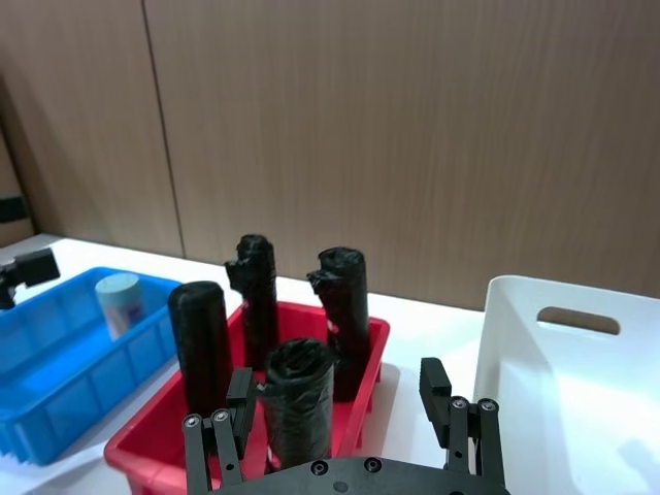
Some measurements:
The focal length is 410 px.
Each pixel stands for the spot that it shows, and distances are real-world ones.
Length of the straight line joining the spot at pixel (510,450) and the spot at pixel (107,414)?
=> Close to 40.2 centimeters.
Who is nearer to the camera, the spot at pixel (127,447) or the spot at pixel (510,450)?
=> The spot at pixel (127,447).
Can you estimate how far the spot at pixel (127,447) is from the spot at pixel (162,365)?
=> Looks like 18.7 centimeters.
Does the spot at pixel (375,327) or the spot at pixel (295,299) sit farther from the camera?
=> The spot at pixel (295,299), by depth.
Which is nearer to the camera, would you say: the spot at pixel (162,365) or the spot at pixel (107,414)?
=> The spot at pixel (107,414), by the look of it.
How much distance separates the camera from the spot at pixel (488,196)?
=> Roughly 52.9 centimeters from the viewpoint.
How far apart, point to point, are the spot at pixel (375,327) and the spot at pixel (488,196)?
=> 23.5 centimeters
